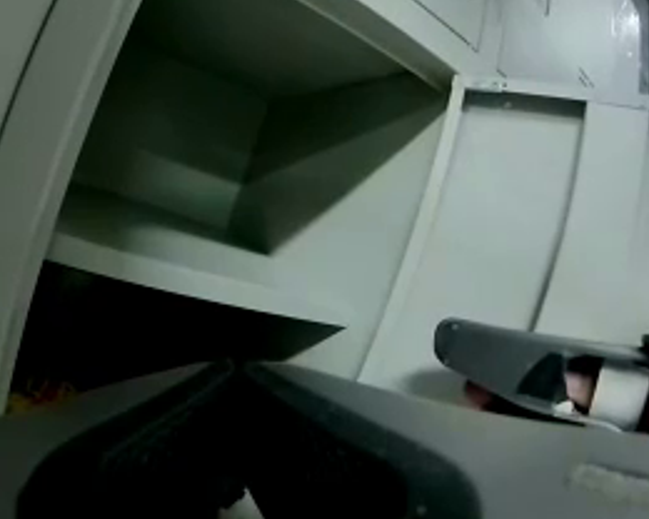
Input: From where the camera sits, does the surface at (300, 225) lie nearer than the surface at (423, 61)?
Output: no
Input: the camera and the surface at (46, 220) less than 120 mm apart?
Output: no
Input: which is nearer, the surface at (475, 220) or the surface at (403, 28)
Tell me briefly.
Output: The surface at (403, 28) is nearer the lens.
Input: From the camera's point of view, is the surface at (455, 248) more than 640 mm away?
Output: no
Input: What's the depth to the surface at (510, 111)? Tell me briefly.
Output: 269 mm.
